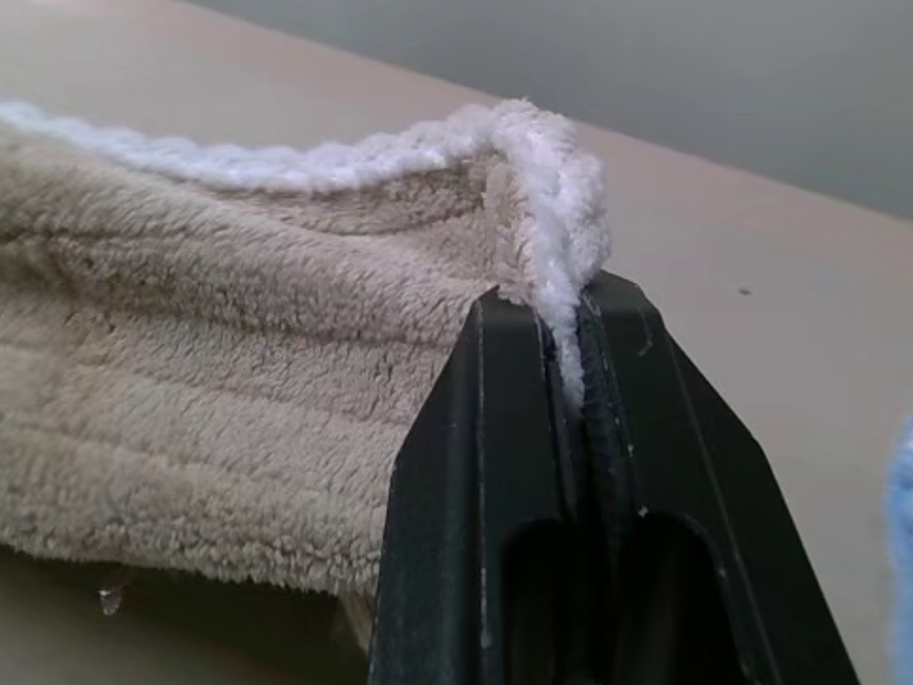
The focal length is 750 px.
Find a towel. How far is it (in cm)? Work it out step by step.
Pixel: (166, 351)
Edges: (222, 579), (245, 149)
Apparent size = sqrt((245 - 222)^2 + (579 - 149)^2) = 431 px
Actual size ≈ 6.1 cm
Distance = focal length * actual size / apparent size = 750 * 6.1 / 431 = 10.6 cm
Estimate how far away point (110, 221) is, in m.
0.105
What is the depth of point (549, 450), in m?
0.065
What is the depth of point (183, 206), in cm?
10.7
